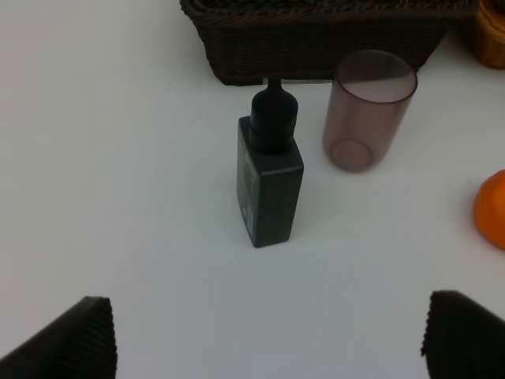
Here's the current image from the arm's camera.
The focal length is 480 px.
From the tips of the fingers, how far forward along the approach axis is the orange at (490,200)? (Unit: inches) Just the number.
10
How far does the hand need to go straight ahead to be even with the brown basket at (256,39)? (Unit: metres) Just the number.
0.38
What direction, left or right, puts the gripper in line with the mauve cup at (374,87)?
right
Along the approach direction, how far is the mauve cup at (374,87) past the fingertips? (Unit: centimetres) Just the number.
31
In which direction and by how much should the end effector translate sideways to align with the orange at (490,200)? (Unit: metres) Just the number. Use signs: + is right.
0.19
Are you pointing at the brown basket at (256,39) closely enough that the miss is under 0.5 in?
No
